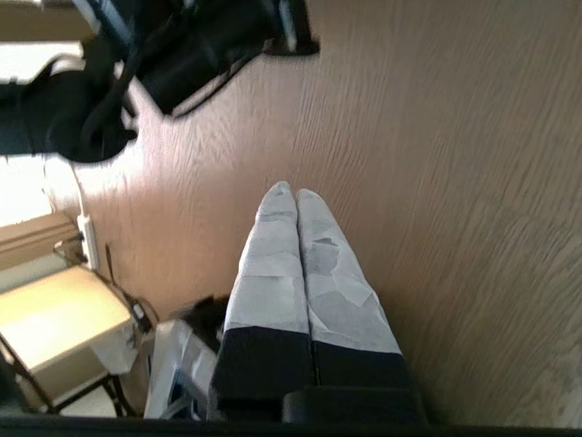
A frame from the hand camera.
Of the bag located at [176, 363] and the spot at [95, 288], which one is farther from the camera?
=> The spot at [95, 288]
